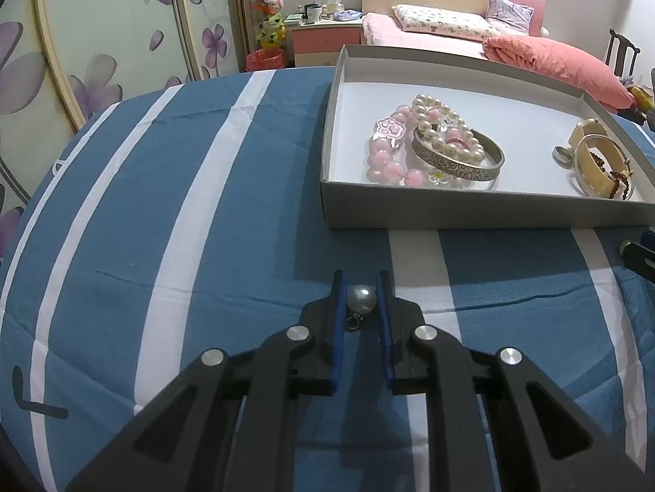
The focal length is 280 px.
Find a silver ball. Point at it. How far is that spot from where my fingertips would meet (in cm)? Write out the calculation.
Where the fingertips would meet: at (361, 285), depth ≈ 13.1 cm
Silver ball: at (361, 296), depth ≈ 11.7 cm
Ahead = object depth - fingertip depth = 11.7 - 13.1 = -1.4 cm
Right of the fingertips ≈ 0.0 cm
Down from the fingertips ≈ 0.2 cm
Distance = sqrt(ahead^2 + right^2 + down^2) = sqrt((-1.4)^2 + 0.0^2 + 0.2^2) = 1.4 cm
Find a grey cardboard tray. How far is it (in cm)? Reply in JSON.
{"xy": [529, 112], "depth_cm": 25.0}
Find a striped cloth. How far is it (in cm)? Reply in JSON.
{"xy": [177, 235], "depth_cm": 14.1}
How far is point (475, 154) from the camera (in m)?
0.169
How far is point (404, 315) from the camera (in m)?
0.090
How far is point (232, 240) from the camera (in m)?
0.141
